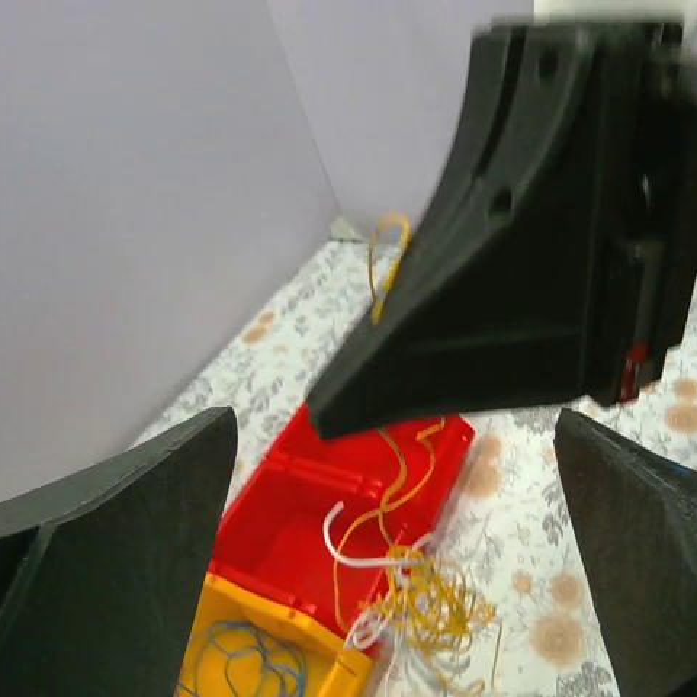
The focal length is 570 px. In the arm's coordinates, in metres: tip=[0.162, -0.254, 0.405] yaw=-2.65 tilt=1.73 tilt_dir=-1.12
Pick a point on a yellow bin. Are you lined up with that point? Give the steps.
Yellow bin: at (340, 671)
Spot straight below the gripper: below the image
Gap right in the image: about -0.132 m
Gap up in the image: about 0.071 m
Image right, in the arm's axes = (cos(yaw), sin(yaw)) = (cos(-2.65), sin(-2.65)) = (-0.882, -0.472)
Image up, in the arm's axes = (-sin(yaw), cos(yaw)) = (0.472, -0.882)
Move = gap right * image right + gap up * image up = -0.132 * (-0.882, -0.472) + 0.071 * (0.472, -0.882) = (0.150, 0.000) m
Target = tip + move = (0.162, -0.254) + (0.150, 0.000) = (0.312, -0.254) m
Distance to move = sqrt(0.150^2 + 0.000^2) = 0.150 m
Lined up (within 0.02 m)? 0.150 >= 0.02, so no
